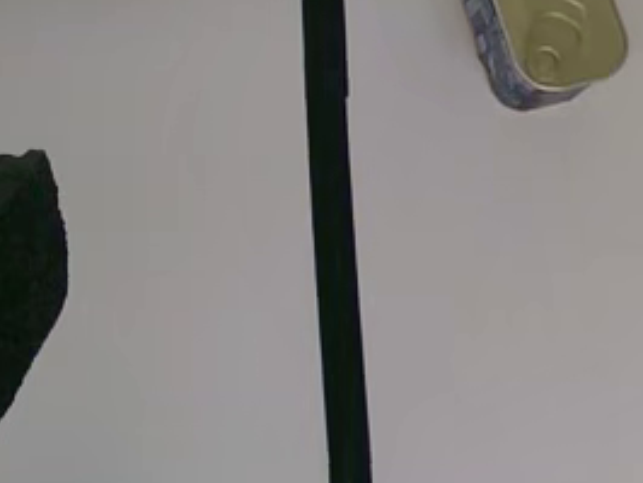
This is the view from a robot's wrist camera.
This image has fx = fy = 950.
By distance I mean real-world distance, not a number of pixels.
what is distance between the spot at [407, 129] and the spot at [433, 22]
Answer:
roughly 5.5 centimeters
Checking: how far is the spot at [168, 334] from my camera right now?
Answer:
roughly 41.4 centimeters
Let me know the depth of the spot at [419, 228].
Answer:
roughly 43.2 centimeters
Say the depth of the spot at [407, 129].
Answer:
roughly 43.8 centimeters
